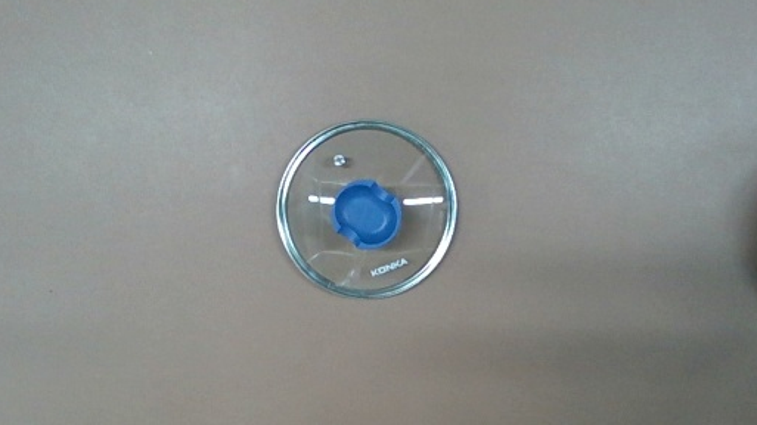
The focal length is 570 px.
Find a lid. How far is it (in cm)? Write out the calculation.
Position in the image: (366, 201)
Endpoints: (276, 209), (456, 209)
Size in pixels = 456 - 276 = 180 px
Physical size: about 17.5 cm
Depth = focal length * physical size / size in pixels = 570 * 17.5 / 180 = 55.4 cm
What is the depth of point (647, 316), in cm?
56.9
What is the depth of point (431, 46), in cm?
53.5
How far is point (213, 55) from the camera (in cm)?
54.0
